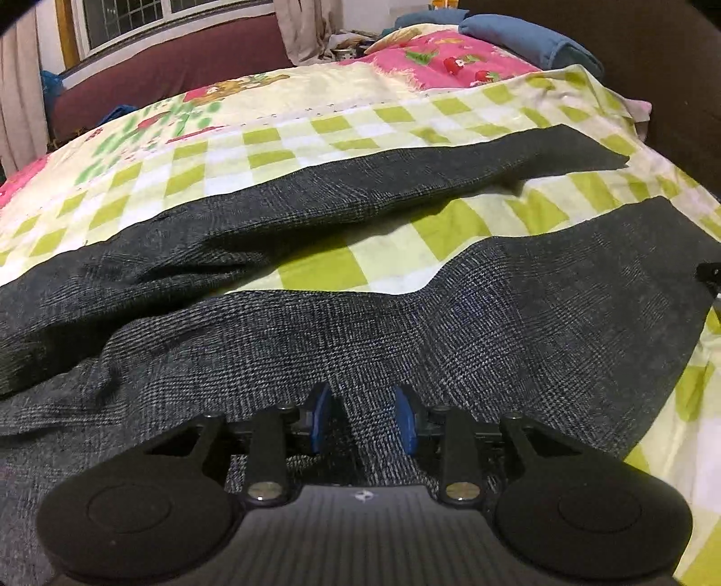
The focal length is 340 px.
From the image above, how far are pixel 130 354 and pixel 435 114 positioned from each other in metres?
0.55

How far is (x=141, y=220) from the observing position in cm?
29.5

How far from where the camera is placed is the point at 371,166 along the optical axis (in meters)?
0.29

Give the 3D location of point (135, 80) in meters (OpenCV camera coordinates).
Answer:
(-1.303, -1.313, 1.257)

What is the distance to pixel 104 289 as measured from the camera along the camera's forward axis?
16.8 cm

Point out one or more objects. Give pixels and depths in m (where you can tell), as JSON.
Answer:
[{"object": "blue pillow", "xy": [527, 40]}, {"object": "maroon sofa", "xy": [171, 67], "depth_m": 1.311}, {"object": "green-and-white checked sheet", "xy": [532, 216], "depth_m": 0.278}, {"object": "pink strawberry quilt", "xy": [445, 54], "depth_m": 0.613}]

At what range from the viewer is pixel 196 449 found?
73 mm

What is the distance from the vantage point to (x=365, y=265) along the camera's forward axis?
0.23 meters

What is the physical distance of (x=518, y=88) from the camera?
49.3cm

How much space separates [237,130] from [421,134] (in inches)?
11.48

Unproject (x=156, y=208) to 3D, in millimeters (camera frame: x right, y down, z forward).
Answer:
(-225, -111, 307)

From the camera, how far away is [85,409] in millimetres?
136

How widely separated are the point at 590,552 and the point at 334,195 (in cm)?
25.6

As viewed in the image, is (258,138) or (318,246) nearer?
(318,246)

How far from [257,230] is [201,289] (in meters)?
0.06

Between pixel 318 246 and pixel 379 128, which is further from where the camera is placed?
pixel 379 128

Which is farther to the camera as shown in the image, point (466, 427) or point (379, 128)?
point (379, 128)

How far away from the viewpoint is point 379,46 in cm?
88.4
